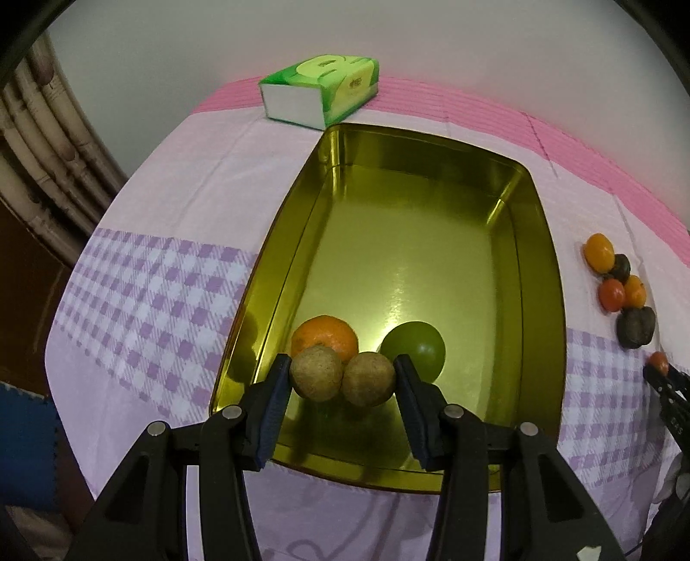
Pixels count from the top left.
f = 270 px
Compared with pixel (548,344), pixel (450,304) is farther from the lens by 4.9cm.
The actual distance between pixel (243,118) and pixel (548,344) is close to 41.7cm.
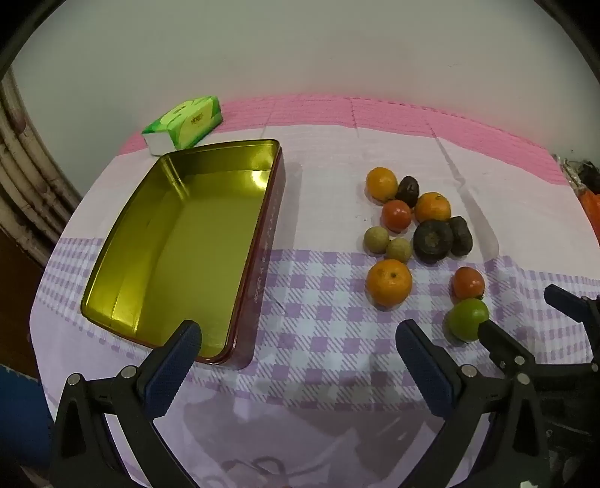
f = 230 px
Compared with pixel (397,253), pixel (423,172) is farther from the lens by 7.9cm.
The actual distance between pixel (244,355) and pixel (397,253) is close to 15.0cm.
